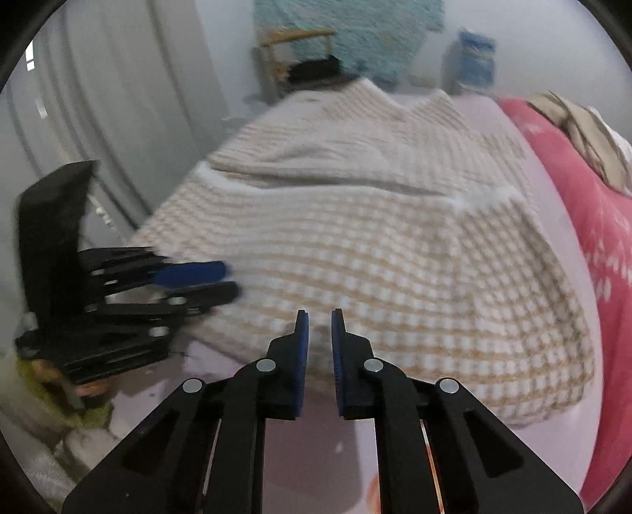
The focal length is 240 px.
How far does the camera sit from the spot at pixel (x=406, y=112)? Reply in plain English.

Close to 0.327 m.

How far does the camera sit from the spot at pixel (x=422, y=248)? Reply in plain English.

Close to 0.173 m.

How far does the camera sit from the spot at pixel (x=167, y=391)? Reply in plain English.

Close to 0.140 m.

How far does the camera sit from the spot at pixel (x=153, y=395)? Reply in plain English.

Close to 0.138 m.

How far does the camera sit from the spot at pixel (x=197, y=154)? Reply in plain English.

Close to 1.361 m.

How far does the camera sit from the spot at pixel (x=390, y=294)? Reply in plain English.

Close to 0.151 m.

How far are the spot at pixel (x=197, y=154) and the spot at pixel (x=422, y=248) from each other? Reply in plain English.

They're about 1.651 m apart.

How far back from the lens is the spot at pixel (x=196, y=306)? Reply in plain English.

I'd say 0.140 m.

